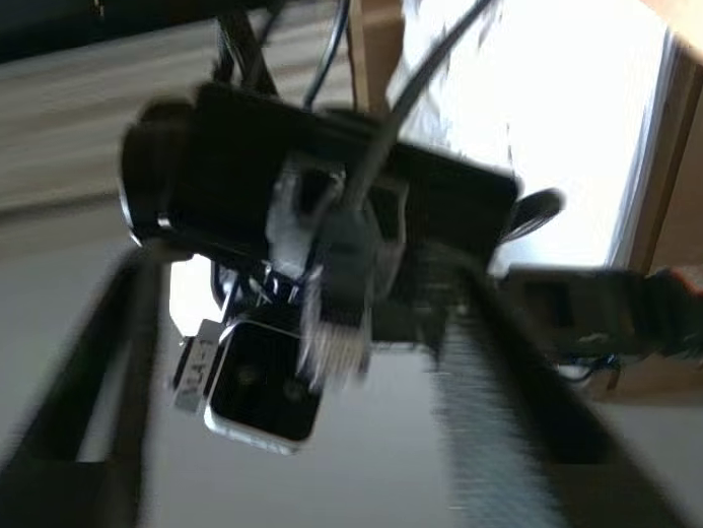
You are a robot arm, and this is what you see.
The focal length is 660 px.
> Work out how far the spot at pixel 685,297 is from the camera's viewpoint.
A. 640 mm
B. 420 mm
A.
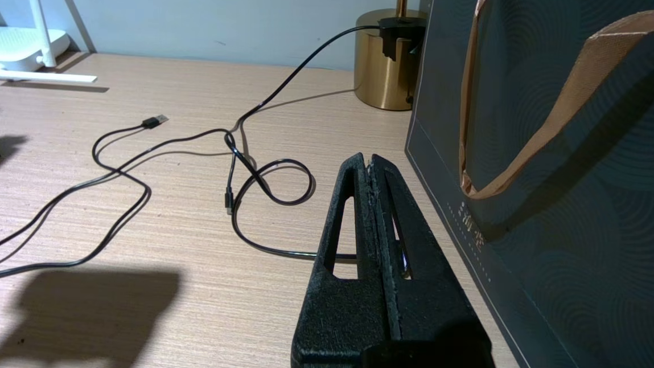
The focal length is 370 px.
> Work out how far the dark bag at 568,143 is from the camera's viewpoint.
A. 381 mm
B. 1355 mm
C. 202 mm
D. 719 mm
C.
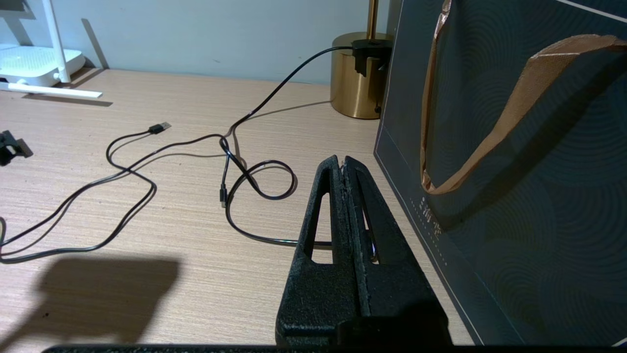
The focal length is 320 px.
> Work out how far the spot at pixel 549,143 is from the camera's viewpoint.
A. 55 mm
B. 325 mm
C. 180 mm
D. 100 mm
C.
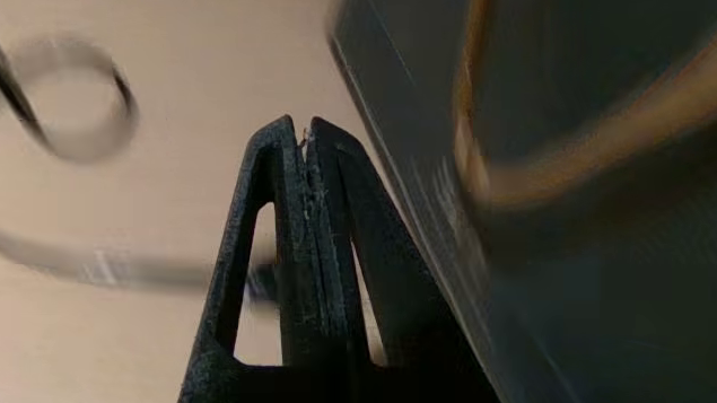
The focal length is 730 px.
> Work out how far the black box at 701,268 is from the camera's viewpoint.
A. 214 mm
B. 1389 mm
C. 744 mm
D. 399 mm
A.
